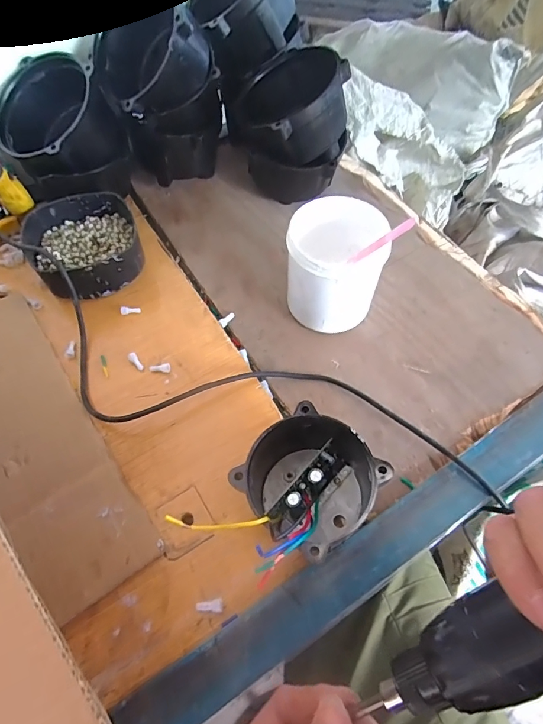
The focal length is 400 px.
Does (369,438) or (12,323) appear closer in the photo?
(369,438)

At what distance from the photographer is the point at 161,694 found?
0.914ft

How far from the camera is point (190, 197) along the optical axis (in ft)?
1.833

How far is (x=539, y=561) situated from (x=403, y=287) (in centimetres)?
37.2

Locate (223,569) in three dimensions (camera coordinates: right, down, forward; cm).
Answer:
(-3.8, 16.5, 32.1)

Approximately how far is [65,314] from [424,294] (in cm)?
40.8

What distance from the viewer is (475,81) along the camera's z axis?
4.045 feet

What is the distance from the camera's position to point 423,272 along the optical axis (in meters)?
0.489

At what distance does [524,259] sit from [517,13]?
2.766ft

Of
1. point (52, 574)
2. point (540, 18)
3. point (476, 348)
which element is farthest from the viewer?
point (540, 18)

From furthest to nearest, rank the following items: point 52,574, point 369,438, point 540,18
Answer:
point 540,18
point 369,438
point 52,574

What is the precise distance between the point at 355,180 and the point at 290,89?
0.473 ft

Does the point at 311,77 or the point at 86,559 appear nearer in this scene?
the point at 86,559

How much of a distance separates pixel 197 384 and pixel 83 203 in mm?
269

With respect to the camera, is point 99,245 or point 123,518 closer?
point 123,518

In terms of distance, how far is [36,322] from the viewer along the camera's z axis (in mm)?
447

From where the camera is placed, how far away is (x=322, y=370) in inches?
16.59

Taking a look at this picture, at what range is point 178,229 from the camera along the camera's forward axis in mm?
527

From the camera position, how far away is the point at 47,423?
0.383 m

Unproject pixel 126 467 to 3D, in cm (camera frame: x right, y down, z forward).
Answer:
(-13.0, 9.5, 36.3)

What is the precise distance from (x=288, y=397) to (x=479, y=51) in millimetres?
1391

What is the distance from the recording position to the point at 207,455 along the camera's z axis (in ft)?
1.210

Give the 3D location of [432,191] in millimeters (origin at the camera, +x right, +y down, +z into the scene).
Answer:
(317, -336, 798)
